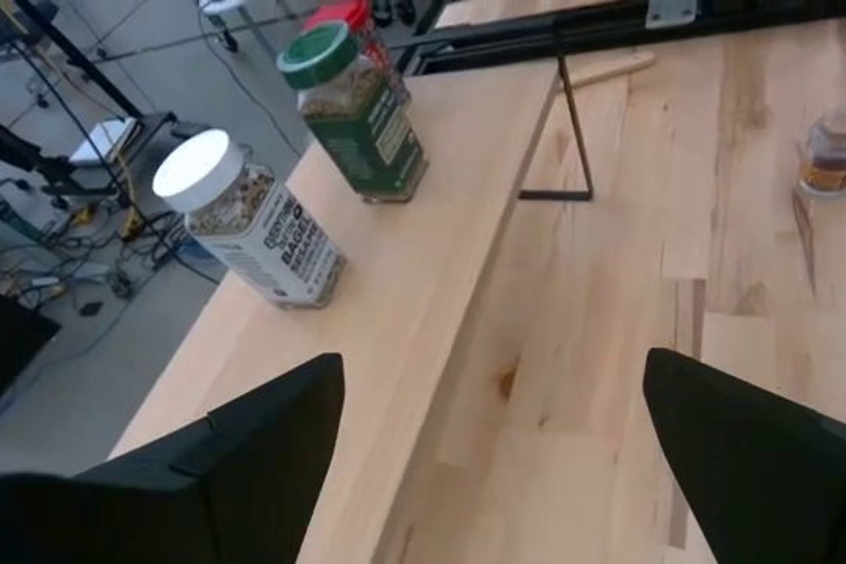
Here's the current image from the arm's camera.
Looking at the gripper, you'd find the white-lidded jar at pixel (251, 224) off to the left in this shot.
For horizontal centring in the image, the small jar at pixel (843, 140) has to move to the left.
Measured against the small jar at pixel (843, 140), the green-lidded jar at pixel (351, 108) falls to the left in the image.
In this shot, the vertical image direction of the white-lidded jar at pixel (251, 224) with respect to the green-lidded jar at pixel (351, 108) is down.
